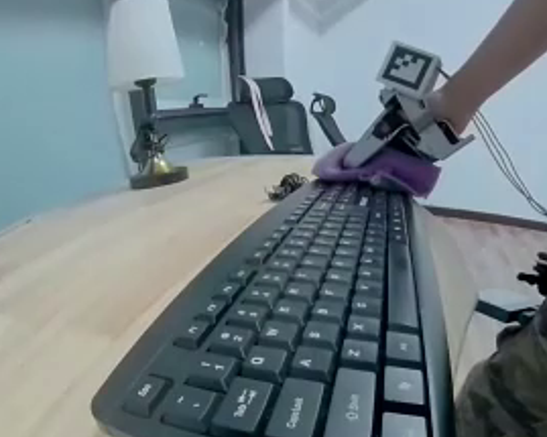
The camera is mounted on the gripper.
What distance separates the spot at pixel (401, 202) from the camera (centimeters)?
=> 36.8 cm, roughly.
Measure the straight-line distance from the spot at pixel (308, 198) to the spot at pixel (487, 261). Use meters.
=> Somewhere around 2.241 m.
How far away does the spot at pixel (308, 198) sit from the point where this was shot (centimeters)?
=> Around 28.4 cm.
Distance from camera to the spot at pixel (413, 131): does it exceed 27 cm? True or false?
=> True
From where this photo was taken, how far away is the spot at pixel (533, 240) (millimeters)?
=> About 2309 mm.
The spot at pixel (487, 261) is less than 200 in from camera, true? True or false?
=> True
